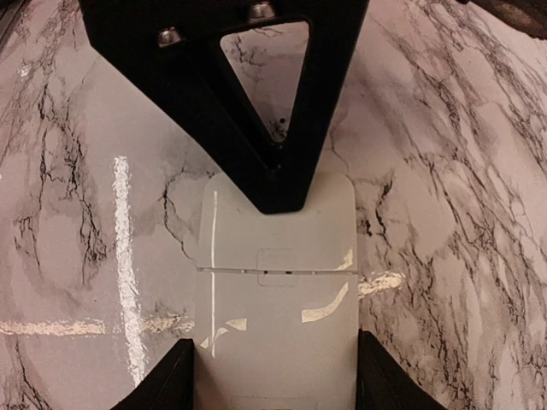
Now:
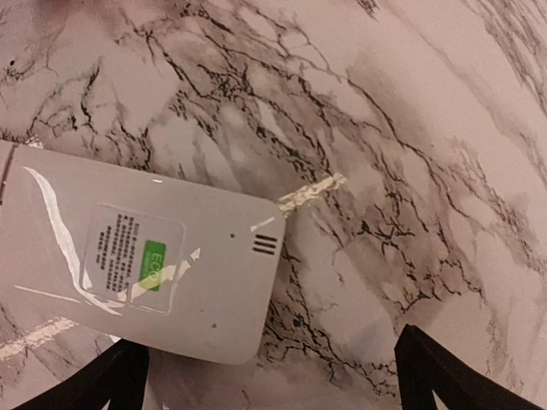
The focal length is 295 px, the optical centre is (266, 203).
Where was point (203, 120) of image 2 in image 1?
[468, 262]
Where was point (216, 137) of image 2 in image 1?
[474, 279]
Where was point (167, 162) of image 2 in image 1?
[443, 292]
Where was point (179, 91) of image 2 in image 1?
[455, 232]
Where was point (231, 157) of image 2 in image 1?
[480, 298]
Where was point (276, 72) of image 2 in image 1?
[508, 234]
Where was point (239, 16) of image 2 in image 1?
[489, 175]
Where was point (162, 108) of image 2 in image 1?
[444, 244]
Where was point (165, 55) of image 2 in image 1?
[445, 193]
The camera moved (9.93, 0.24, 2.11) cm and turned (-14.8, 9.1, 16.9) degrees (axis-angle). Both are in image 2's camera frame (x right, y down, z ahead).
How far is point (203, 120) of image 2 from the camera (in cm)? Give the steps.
Same point in image 1: (468, 262)
Lens distortion: too large to triangulate
Depth ~ 10.7 cm
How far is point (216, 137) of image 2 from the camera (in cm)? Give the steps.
Same point in image 1: (474, 279)
Lens distortion: too large to triangulate
Depth ~ 10.7 cm
